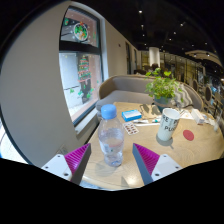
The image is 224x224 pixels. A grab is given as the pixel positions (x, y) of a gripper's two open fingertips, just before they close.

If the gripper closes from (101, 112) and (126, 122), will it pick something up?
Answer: Yes

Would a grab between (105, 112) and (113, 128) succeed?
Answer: Yes

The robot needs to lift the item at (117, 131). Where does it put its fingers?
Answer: [[96, 124], [123, 117]]

